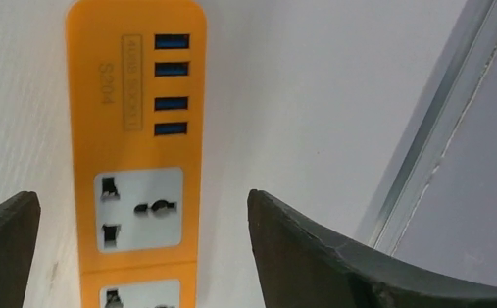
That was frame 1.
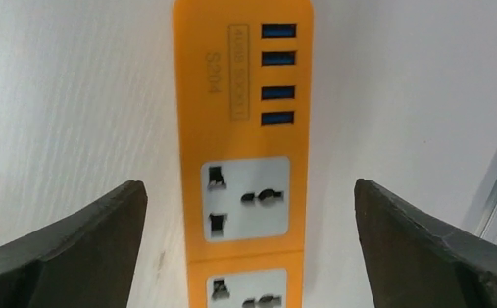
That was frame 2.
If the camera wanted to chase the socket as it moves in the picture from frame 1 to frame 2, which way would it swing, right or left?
right
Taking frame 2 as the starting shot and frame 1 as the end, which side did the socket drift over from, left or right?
right
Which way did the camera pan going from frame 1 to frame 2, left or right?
left
